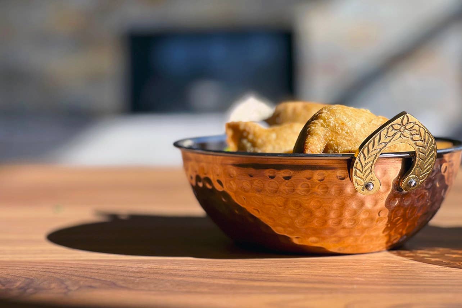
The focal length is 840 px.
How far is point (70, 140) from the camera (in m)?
4.656
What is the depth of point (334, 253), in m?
1.212
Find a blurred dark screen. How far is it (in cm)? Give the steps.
Pixel: (208, 68)
Endpoints: (131, 76), (291, 62)
Apparent span = sqrt((291 - 131)**2 + (76 - 62)**2) = 161 px
Real span ~ 88.0 cm
Depth = focal length * real span / apparent span = 840 * 88.0 / 161 = 459.1 cm
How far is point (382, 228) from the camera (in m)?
1.192
